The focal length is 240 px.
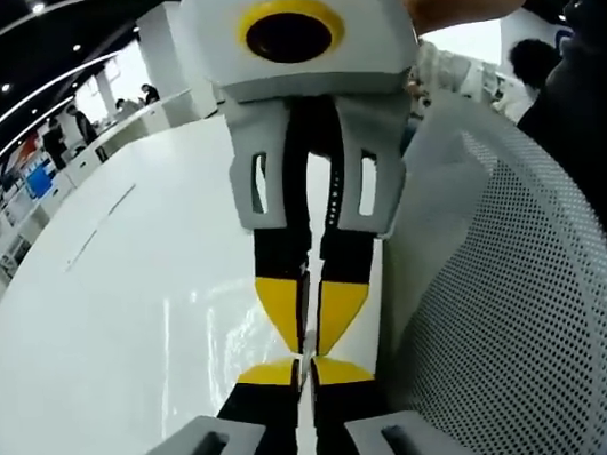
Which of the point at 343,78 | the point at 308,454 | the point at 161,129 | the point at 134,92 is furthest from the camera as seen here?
the point at 134,92

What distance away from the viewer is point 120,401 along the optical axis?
15.1cm

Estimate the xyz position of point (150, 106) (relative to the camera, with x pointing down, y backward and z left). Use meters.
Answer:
(-1.817, -2.709, 2.205)

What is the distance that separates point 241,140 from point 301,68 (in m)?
0.047

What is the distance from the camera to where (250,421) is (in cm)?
5.3

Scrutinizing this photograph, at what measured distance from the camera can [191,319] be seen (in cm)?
22.5

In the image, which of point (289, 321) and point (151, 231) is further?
point (151, 231)

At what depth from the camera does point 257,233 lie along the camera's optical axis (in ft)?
0.369

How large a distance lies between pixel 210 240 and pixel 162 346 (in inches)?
6.07

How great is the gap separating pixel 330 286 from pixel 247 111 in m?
0.088

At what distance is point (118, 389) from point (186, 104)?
4738mm

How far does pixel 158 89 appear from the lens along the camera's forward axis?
3.582 meters

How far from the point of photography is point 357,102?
8.9 cm

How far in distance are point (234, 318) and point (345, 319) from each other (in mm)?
149

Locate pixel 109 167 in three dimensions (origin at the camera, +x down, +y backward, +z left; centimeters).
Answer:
(-27.8, -76.9, 82.5)

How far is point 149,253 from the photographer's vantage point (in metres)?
0.314

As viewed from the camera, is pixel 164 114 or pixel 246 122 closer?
pixel 246 122

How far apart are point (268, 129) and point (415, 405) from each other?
21.2cm

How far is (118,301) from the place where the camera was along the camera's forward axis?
0.833 ft

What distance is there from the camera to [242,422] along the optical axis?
0.050 metres

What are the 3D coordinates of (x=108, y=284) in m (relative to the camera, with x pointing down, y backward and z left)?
(0.081, -0.280, 0.305)

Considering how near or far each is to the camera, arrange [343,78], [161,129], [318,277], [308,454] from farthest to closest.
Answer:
1. [161,129]
2. [318,277]
3. [308,454]
4. [343,78]

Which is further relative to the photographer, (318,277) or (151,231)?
(151,231)
